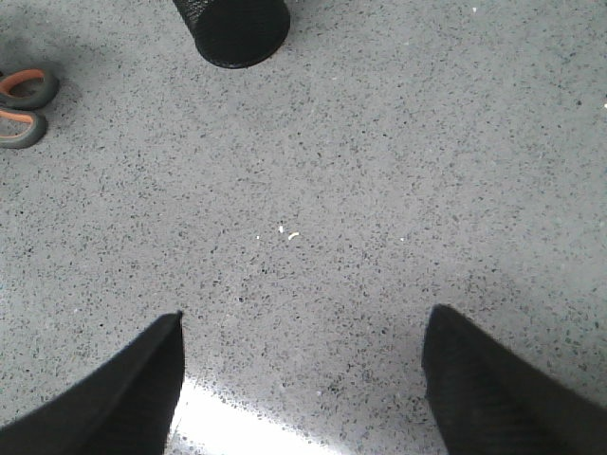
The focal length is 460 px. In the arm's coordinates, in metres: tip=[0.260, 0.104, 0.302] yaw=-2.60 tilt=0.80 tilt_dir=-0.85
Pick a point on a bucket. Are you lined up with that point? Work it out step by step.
Bucket: pixel (232, 28)
Spot straight below the gripper: (365, 392)
Error right in the image: about -0.080 m
Error up in the image: about 0.271 m
Image right, in the arm's axes = (cos(yaw), sin(yaw)) = (cos(-2.60), sin(-2.60)) = (-0.857, -0.516)
Image up, in the arm's axes = (-sin(yaw), cos(yaw)) = (0.516, -0.857)
Move = error right * image right + error up * image up = -0.080 * (-0.857, -0.516) + 0.271 * (0.516, -0.857) = (0.208, -0.191) m
Target = tip + move = (0.260, 0.104) + (0.208, -0.191) = (0.468, -0.087) m
Distance to move = sqrt(0.208^2 + (-0.191)^2) = 0.282 m
Lined up (within 0.02 m)? 0.282 >= 0.02, so no
